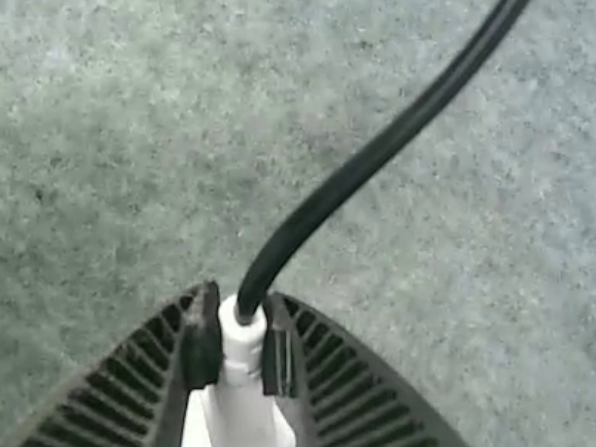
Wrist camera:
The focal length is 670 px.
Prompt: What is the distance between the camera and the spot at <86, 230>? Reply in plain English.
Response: The depth is 20.7 centimetres.

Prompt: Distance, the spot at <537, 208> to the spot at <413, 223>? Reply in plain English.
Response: It's about 4.9 centimetres.

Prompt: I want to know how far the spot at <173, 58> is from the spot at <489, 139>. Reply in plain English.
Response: I get 12.6 centimetres.

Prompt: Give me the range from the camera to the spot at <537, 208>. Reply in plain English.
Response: 25.3 centimetres from the camera.

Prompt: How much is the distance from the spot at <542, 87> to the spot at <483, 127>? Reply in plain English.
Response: Best guess: 3.6 centimetres.

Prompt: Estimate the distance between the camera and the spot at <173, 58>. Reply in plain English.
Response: Roughly 24.8 centimetres.

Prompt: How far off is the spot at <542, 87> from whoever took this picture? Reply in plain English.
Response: Close to 27.8 centimetres.

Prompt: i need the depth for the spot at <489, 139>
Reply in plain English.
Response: It's roughly 26.3 centimetres from the lens.

